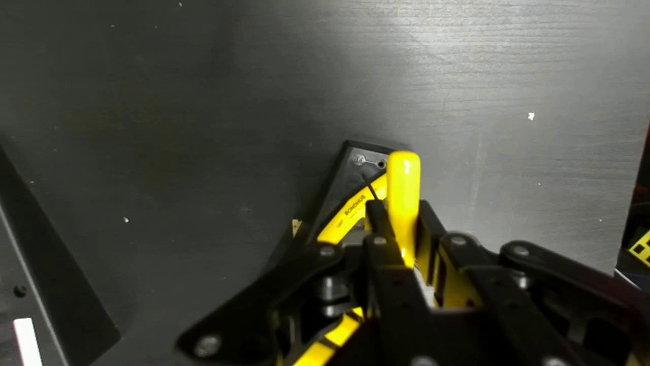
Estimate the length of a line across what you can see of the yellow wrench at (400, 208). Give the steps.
True span ≈ 1.3 cm
Edges: (386, 208), (418, 210)
Apparent span = √((418 − 386)² + (210 − 208)²) = 32 px
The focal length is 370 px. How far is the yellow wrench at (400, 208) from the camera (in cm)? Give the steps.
Depth = focal length × true span / apparent span = 370 × 1.3 / 32 = 15.0 cm
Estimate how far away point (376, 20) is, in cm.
26.1
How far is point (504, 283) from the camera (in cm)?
9.7
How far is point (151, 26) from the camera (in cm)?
25.9
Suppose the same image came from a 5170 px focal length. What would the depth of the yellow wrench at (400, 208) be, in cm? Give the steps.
Depth = focal length × true span / apparent span = 5170 × 1.3 / 32 = 210.0 cm
